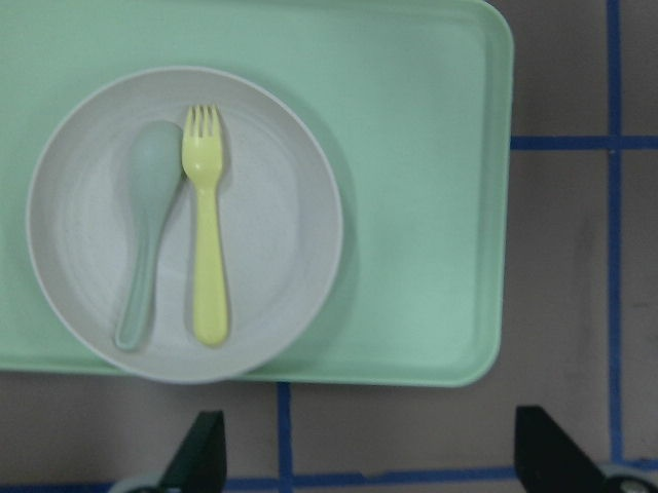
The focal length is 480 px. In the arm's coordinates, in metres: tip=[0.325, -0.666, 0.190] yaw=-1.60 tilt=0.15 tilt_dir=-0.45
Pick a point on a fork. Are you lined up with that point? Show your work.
Fork: at (202, 134)
Where the gripper would land: (335, 339)
Gap right in the picture ≈ -0.087 m
Gap up in the picture ≈ 0.145 m
Picture right, in the arm's axes = (cos(yaw), sin(yaw)) = (cos(-1.60), sin(-1.60)) = (-0.029, -1.000)
Picture up, in the arm's axes = (-sin(yaw), cos(yaw)) = (1.000, -0.029)
Move = gap right × picture right + gap up × picture up = -0.087 × (-0.029, -1.000) + 0.145 × (1.000, -0.029) = (0.148, 0.083) m
Target = tip + move = (0.325, -0.666) + (0.148, 0.083) = (0.473, -0.583) m
Length of the move = √(0.148² + 0.083²) = 0.170 m
Lined up (within 0.02 m)? 0.170 ≥ 0.02, so no
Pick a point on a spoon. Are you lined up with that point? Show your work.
Spoon: at (154, 166)
Where the gripper would land: (335, 339)
Gap right in the picture ≈ -0.118 m
Gap up in the picture ≈ 0.121 m
Picture right, in the arm's axes = (cos(yaw), sin(yaw)) = (cos(-1.60), sin(-1.60)) = (-0.029, -1.000)
Picture up, in the arm's axes = (-sin(yaw), cos(yaw)) = (1.000, -0.029)
Move = gap right × picture right + gap up × picture up = -0.118 × (-0.029, -1.000) + 0.121 × (1.000, -0.029) = (0.124, 0.114) m
Target = tip + move = (0.325, -0.666) + (0.124, 0.114) = (0.449, -0.552) m
Length of the move = √(0.124² + 0.114²) = 0.168 m
Lined up (within 0.02 m)? 0.168 ≥ 0.02, so no
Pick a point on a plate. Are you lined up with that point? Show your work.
Plate: at (278, 197)
Where the gripper would land: (335, 339)
Gap right in the picture ≈ -0.037 m
Gap up in the picture ≈ 0.100 m
Picture right, in the arm's axes = (cos(yaw), sin(yaw)) = (cos(-1.60), sin(-1.60)) = (-0.029, -1.000)
Picture up, in the arm's axes = (-sin(yaw), cos(yaw)) = (1.000, -0.029)
Move = gap right × picture right + gap up × picture up = -0.037 × (-0.029, -1.000) + 0.100 × (1.000, -0.029) = (0.101, 0.034) m
Target = tip + move = (0.325, -0.666) + (0.101, 0.034) = (0.426, -0.632) m
Length of the move = √(0.101² + 0.034²) = 0.107 m
Lined up (within 0.02 m)? 0.107 ≥ 0.02, so no
